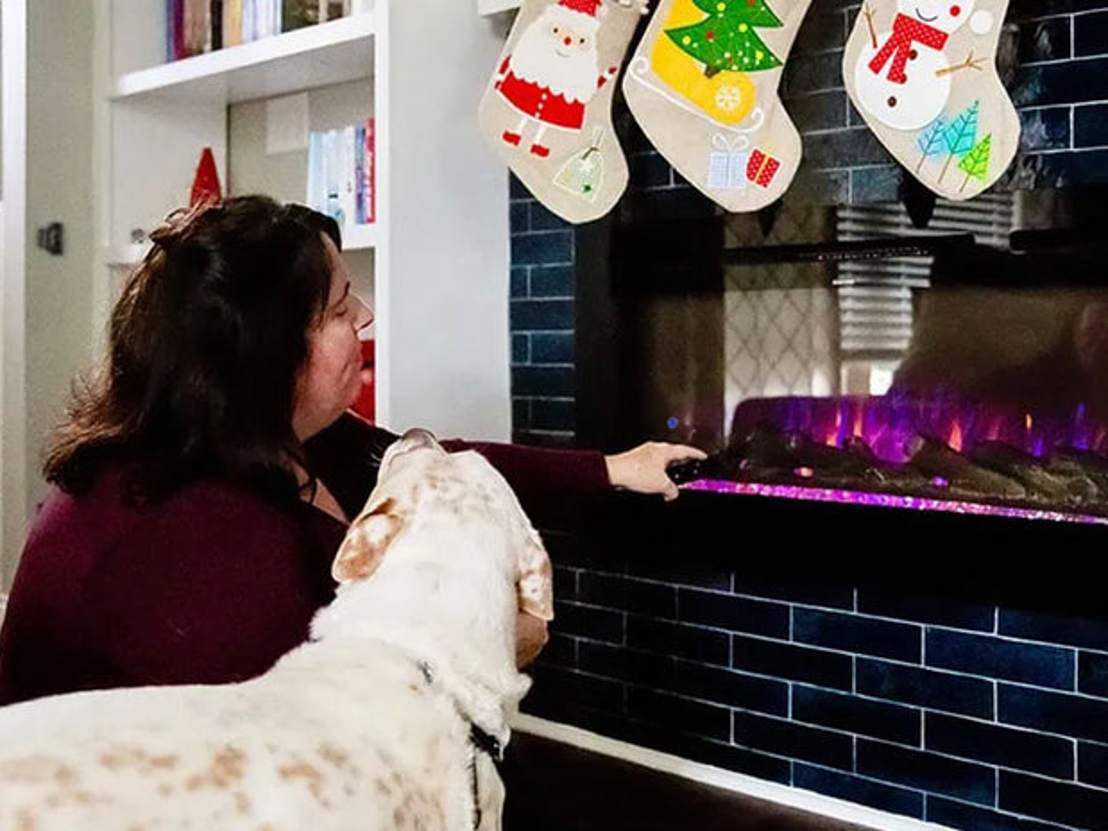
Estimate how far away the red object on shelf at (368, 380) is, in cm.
301.6
